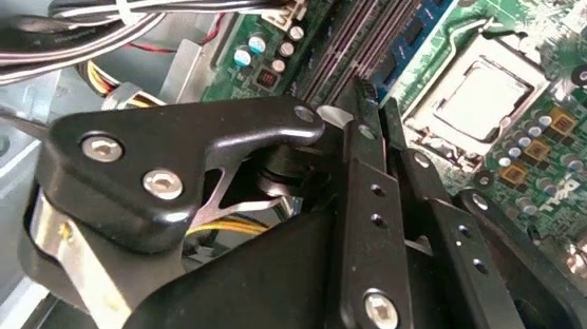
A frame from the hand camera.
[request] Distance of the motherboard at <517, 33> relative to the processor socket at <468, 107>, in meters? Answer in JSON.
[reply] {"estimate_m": 0.041}
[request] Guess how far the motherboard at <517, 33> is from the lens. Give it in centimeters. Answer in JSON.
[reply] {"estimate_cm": 19.1}
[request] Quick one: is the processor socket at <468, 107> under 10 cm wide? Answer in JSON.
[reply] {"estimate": true}
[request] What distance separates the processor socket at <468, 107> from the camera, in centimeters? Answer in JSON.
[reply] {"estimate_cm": 20.6}
